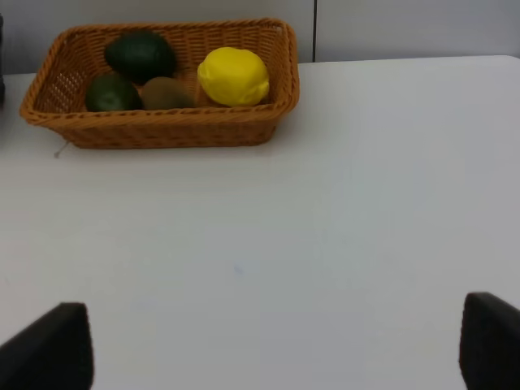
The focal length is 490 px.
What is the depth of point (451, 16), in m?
0.63
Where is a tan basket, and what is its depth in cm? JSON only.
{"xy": [163, 129], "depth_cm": 52.9}
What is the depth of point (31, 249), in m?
0.48
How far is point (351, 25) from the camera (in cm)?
64.7
